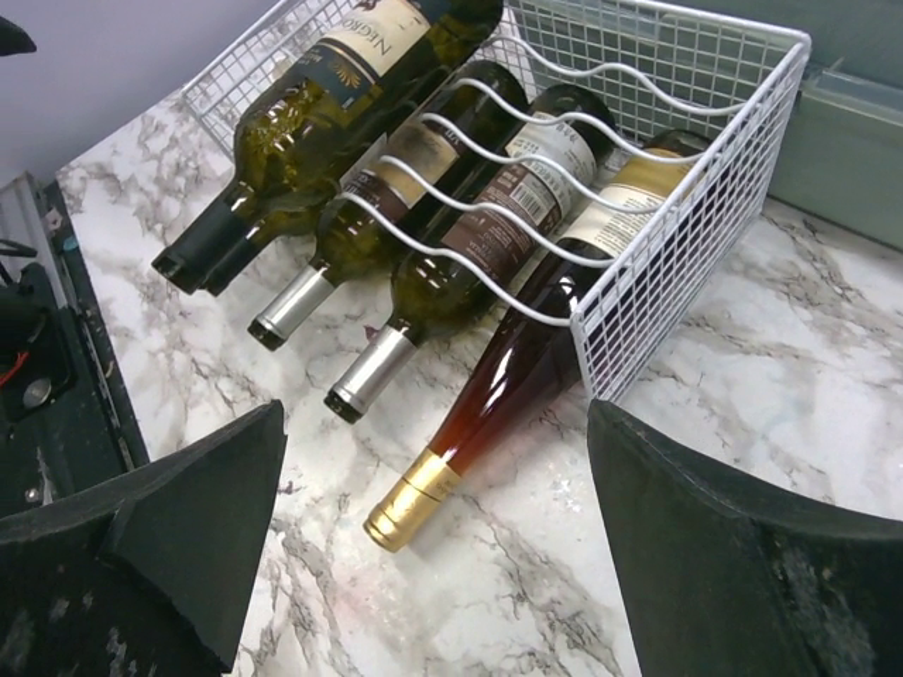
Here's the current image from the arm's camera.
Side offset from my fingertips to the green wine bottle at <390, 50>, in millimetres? Best guess: 33 millimetres to the left.
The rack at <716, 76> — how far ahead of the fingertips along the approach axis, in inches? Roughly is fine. The rack at <716, 76>: 10 inches.
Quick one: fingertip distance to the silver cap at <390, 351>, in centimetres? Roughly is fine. 23 centimetres in a straight line.
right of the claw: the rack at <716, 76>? yes
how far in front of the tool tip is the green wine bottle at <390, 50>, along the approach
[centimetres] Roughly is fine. 28 centimetres from the fingertips.
